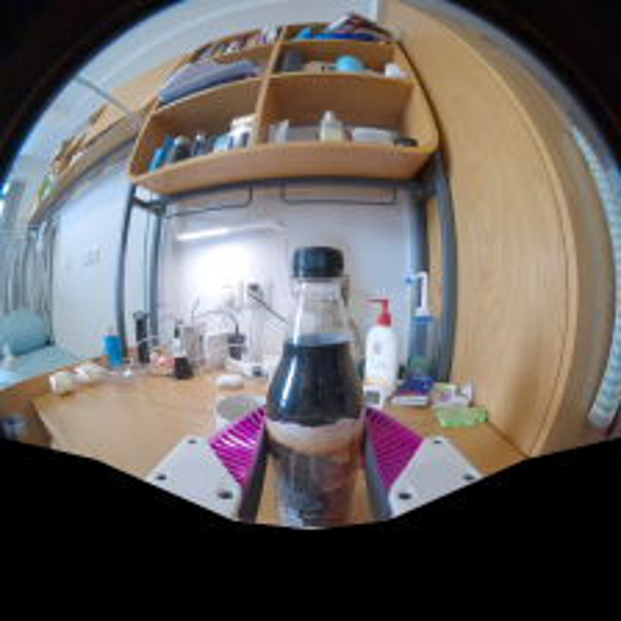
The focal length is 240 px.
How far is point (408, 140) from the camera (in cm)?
41.2
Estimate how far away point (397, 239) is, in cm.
69.1
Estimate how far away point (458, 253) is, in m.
0.46
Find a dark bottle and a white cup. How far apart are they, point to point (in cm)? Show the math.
Dark bottle: at (314, 406), depth: about 10.3 cm
White cup: at (228, 408), depth: about 30.2 cm
Difference across the image: about 15.0 cm
Depth difference = 30.2 - 10.3 = 19.9 cm
Distance = sqrt(difference across the image^2 + depth difference^2) = sqrt(15.0^2 + 19.9^2) = 24.9 cm
